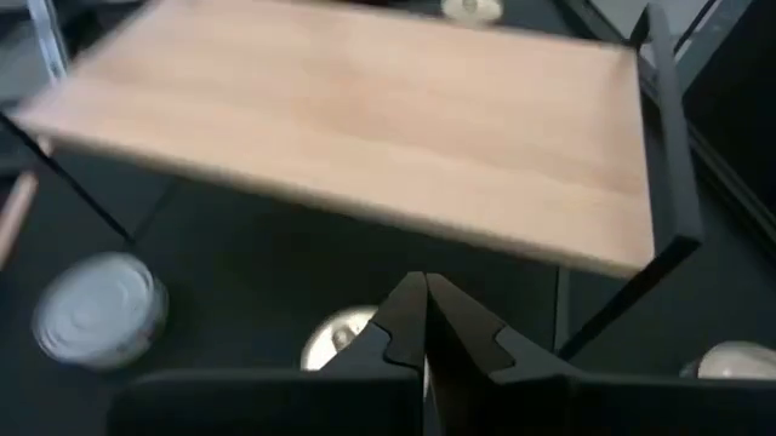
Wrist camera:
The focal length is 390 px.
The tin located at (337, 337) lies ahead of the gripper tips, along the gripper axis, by 13.8 cm.
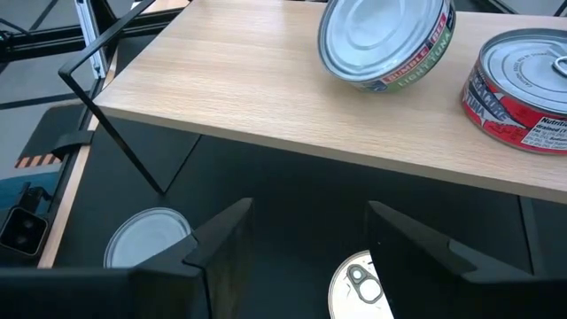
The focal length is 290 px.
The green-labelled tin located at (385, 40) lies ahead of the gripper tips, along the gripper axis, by 10.3 cm.
